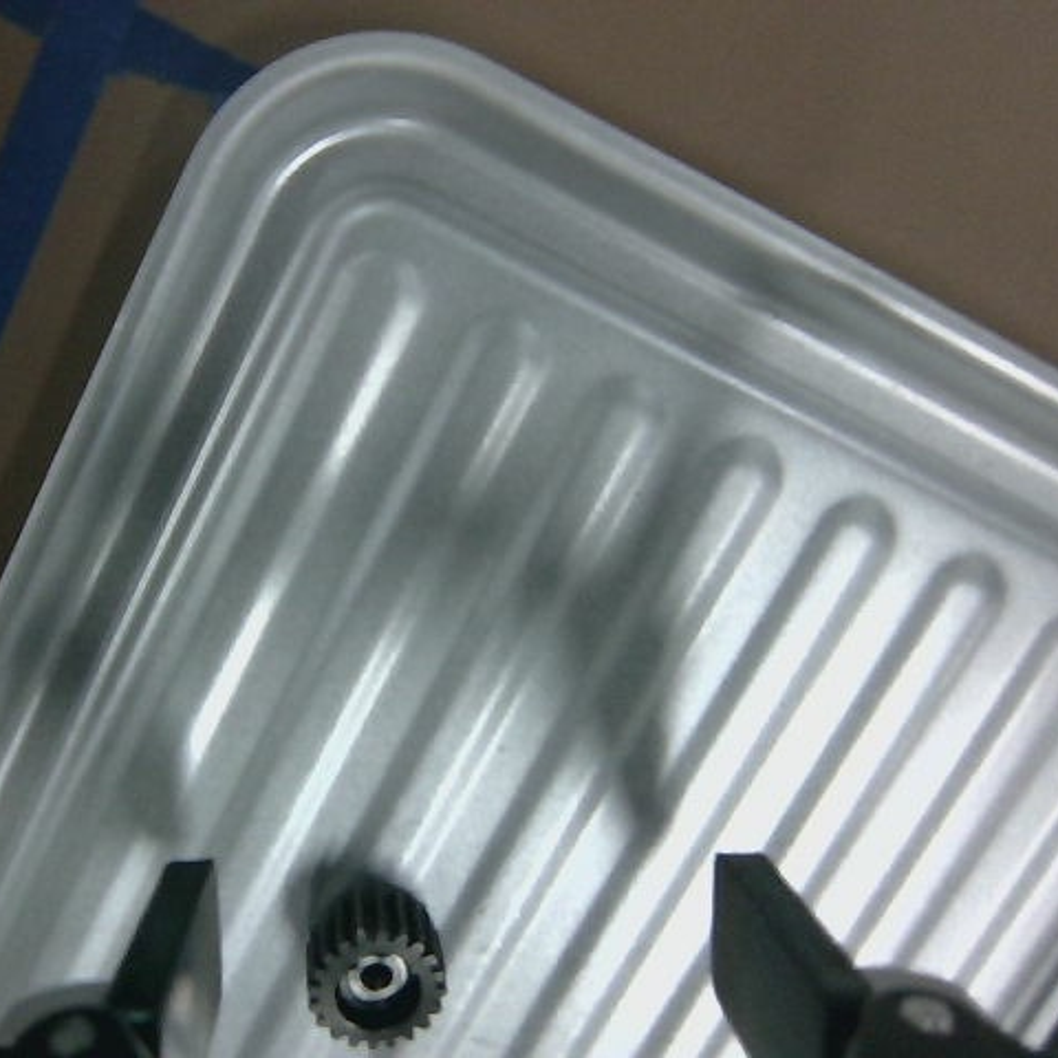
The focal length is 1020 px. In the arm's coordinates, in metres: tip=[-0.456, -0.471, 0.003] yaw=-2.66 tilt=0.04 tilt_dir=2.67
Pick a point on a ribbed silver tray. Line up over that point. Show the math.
Ribbed silver tray: pixel (340, 133)
Going straight down, the gripper lands at: (461, 897)
Gap right in the picture ≈ -0.015 m
Gap up in the picture ≈ 0.115 m
Picture right, in the arm's axes = (cos(yaw), sin(yaw)) = (cos(-2.66), sin(-2.66)) = (-0.886, -0.463)
Picture up, in the arm's axes = (-sin(yaw), cos(yaw)) = (0.463, -0.886)
Move = gap right * picture right + gap up * picture up = -0.015 * (-0.886, -0.463) + 0.115 * (0.463, -0.886) = (0.067, -0.095) m
New position = tip + move = (-0.456, -0.471) + (0.067, -0.095) = (-0.389, -0.566) m
Distance to move = sqrt(0.067^2 + (-0.095)^2) = 0.116 m
Lined up before moving (within 0.02 m)? 0.116 >= 0.02, so no
